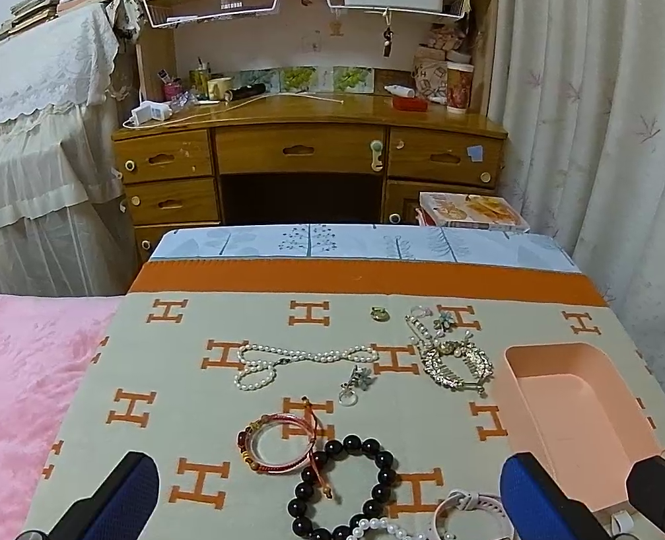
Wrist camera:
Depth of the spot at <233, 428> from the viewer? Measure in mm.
326 millimetres

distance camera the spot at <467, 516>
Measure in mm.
254 millimetres

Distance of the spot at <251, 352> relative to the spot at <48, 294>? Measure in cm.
134.1 centimetres

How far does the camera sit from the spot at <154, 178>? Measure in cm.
117.4 centimetres

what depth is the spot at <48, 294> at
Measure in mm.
1291 millimetres

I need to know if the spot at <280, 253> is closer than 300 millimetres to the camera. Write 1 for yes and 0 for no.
0

